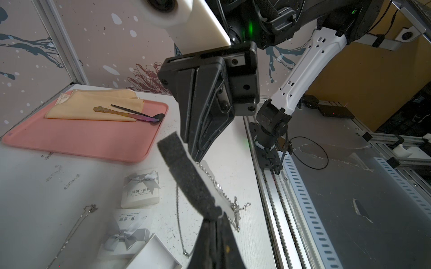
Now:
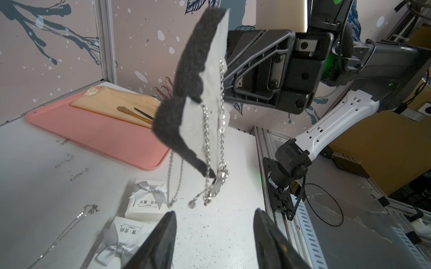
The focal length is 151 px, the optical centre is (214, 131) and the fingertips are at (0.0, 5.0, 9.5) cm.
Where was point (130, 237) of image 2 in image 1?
[130, 223]
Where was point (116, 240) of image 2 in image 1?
[117, 228]
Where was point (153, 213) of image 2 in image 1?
[147, 199]
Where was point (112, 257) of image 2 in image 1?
[117, 243]
